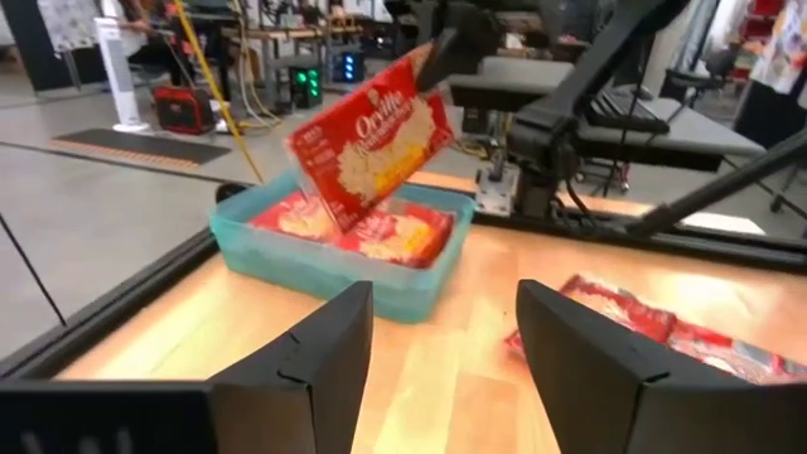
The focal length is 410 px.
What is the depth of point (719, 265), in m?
0.52
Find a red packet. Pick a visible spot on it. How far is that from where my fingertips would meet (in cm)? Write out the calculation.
Where the fingertips would meet: pixel (444, 302), depth ≈ 11.0 cm
Red packet: pixel (366, 144), depth ≈ 34.2 cm
Ahead = object depth - fingertip depth = 34.2 - 11.0 = 23.2 cm
Right of the fingertips ≈ -4.4 cm
Down from the fingertips ≈ -9.1 cm
Total distance = √(ahead² + right² + down²) = √(23.2² + (-4.4)² + (-9.1)²) = 25.3 cm
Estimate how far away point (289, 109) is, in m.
4.51
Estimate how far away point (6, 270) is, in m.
1.78
